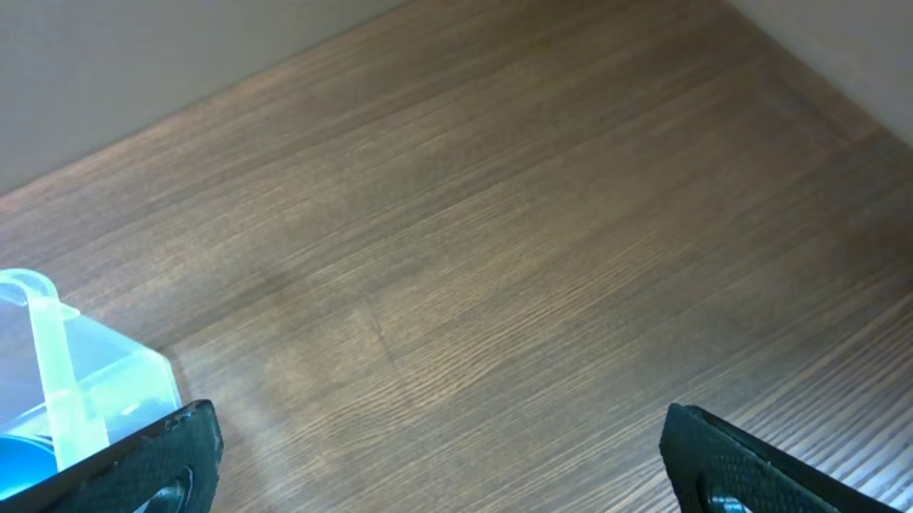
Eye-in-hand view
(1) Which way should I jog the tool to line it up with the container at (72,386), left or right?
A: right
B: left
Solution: B
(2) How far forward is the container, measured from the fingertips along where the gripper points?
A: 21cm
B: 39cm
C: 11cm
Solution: C
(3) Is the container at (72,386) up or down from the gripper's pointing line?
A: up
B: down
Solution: B
